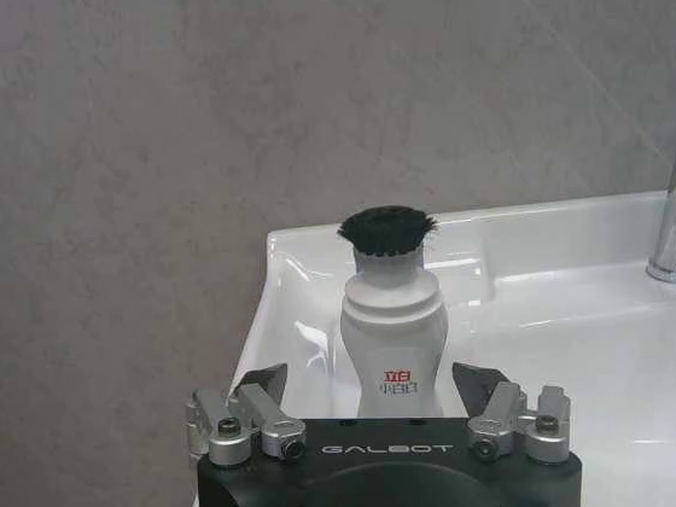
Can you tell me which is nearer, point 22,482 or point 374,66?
point 374,66

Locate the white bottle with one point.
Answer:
[392,336]

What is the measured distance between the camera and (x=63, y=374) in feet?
1.749

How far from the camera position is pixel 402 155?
47.3 centimetres

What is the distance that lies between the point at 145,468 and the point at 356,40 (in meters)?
0.541

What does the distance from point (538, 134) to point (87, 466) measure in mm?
637

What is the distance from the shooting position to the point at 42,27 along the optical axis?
16.84 inches

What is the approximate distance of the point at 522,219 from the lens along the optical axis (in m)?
0.472

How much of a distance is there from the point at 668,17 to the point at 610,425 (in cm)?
37.7

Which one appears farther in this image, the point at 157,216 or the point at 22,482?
the point at 22,482

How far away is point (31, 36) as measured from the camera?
430 millimetres

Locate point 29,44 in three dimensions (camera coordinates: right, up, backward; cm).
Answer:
(-27.3, 18.6, -43.1)

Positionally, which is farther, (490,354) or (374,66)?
(374,66)

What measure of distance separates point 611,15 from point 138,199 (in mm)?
482

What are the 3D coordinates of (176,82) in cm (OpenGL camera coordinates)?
(-14.8, 15.7, -44.5)

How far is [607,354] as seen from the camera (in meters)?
0.402

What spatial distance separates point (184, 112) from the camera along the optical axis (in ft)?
1.488

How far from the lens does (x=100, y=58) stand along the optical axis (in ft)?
1.434
